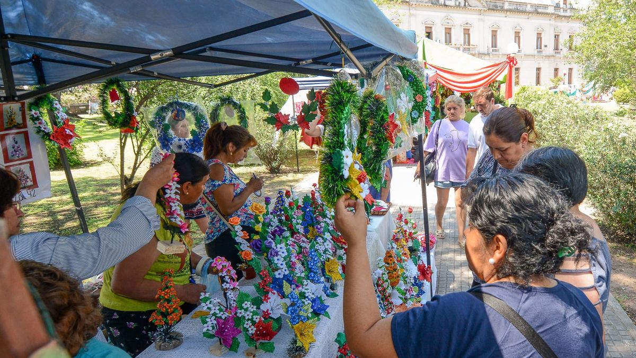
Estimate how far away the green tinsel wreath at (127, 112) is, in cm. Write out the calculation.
Endpoints: (111, 78), (124, 133)
Physical size: about 39.2 cm
Size in pixels = sqrt((124 - 111)^2 + (133 - 78)^2) = 57 px
Focal length: about 420 px
Distance = focal length * physical size / size in pixels = 420 * 39.2 / 57 = 288.8 cm
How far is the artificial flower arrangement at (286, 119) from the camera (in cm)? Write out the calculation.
Endpoints: (257, 104), (318, 104)
Physical size: about 35.6 cm
Size in pixels = 318 - 257 = 61 px
Distance = focal length * physical size / size in pixels = 420 * 35.6 / 61 = 245.1 cm
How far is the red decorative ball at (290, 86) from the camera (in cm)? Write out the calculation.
Endpoints: (278, 86), (299, 86)
Physical size: about 13.3 cm
Size in pixels = 299 - 278 = 21 px
Distance = focal length * physical size / size in pixels = 420 * 13.3 / 21 = 266.0 cm
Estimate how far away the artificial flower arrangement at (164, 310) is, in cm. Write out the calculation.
Endpoints: (169, 269), (168, 350)
Physical size: about 34.1 cm
Size in pixels = sqrt((169 - 168)^2 + (350 - 269)^2) = 81 px
Distance = focal length * physical size / size in pixels = 420 * 34.1 / 81 = 176.8 cm
